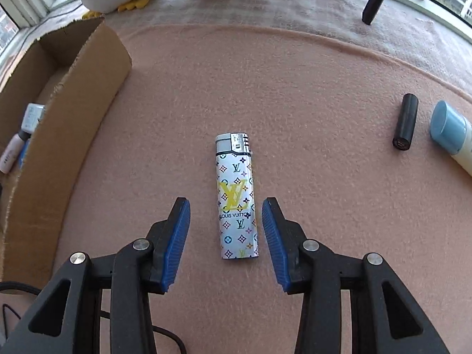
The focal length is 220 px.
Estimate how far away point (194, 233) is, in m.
0.136
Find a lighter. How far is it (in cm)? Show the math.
Location: (235, 184)
Endpoints: (231, 133), (240, 258)
Apparent size = sqrt((240 - 231)^2 + (258 - 133)^2) = 125 px
Actual size: about 8.0 cm
Depth = focal length * actual size / apparent size = 220 * 8.0 / 125 = 14.1 cm
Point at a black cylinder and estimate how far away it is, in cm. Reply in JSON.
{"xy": [408, 112], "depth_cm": 13.2}
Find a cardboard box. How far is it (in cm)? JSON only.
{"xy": [73, 70], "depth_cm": 12.8}
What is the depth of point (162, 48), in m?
0.211
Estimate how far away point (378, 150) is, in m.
0.138
